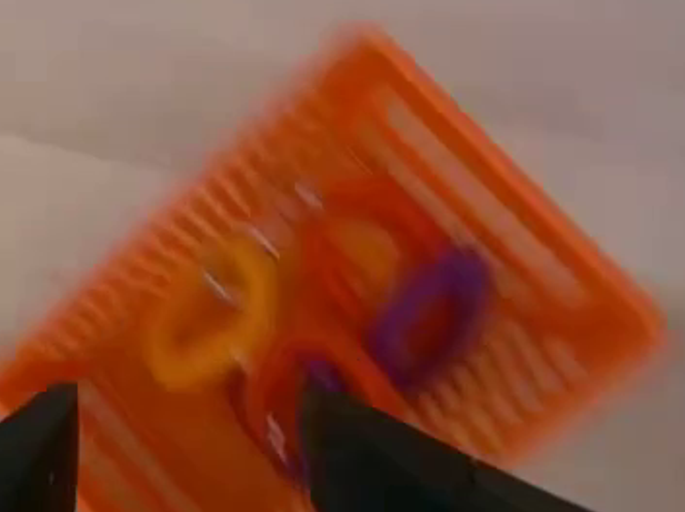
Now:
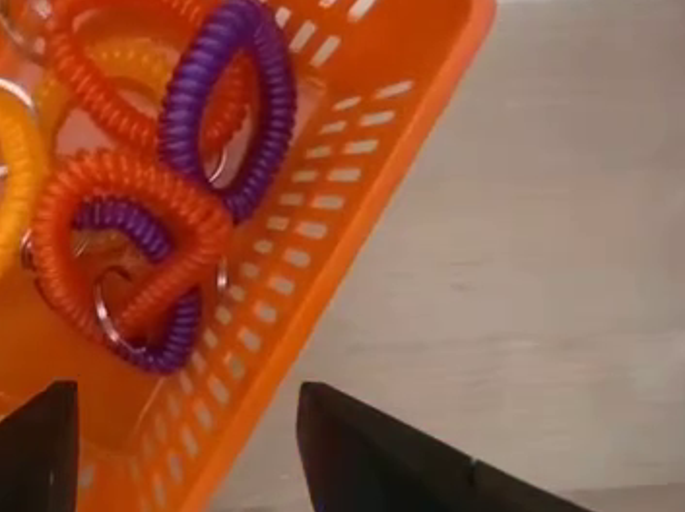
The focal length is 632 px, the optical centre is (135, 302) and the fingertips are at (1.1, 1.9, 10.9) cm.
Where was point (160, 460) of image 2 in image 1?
out of view
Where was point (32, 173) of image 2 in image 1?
[262, 313]
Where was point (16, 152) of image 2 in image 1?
[255, 293]
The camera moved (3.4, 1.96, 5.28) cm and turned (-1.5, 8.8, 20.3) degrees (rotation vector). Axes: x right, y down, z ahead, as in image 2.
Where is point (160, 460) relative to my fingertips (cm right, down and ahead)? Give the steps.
Same point in image 1: out of view, so can't triangulate
Depth by eye ≈ 16.4 cm
Right of the camera = (x - centre x) * depth / focal length = (160 - 135) * 16.4 / 632 = 0.6 cm
Down from the camera = (y - centre y) * depth / focal length = (460 - 302) * 16.4 / 632 = 4.1 cm
From the fingertips = (right, down, depth) - fingertips = (0.6, 4.1, 16.4) - (1.1, 1.9, 10.9) = (-0.5, 2.2, 5.5) cm
Between the fingers? no
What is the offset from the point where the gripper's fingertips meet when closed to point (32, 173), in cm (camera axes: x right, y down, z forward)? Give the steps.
Same point in image 1: (262, 313)
Lens distortion: small
With the camera's turn undone = (262, 313) rotated by (1.5, -8.8, -20.3) degrees = (158, 270)
Parallax in x = 158 - 32 = 126 px
Pixels from centre = 158 - 135 = 23 px
Depth = (focal length * move right - pixels from centre * move ahead) / parallax = (632 * 3.4 - 23 * 5.28) / 126 = (2148.8 - 121.44) / 126 = 2027.36 / 126 = 16.1 cm
Right of the camera = (x - centre x) * depth / focal length = (32 - 135) * 16.1 / 632 = -2.6 cm
Down from the camera = (y - centre y) * depth / focal length = (173 - 302) * 16.1 / 632 = -3.3 cm
From the fingertips = (right, down, depth) - fingertips = (-2.6, -3.3, 16.1) - (1.1, 1.9, 10.9) = (-3.7, -5.2, 5.2) cm
Between the fingers? no
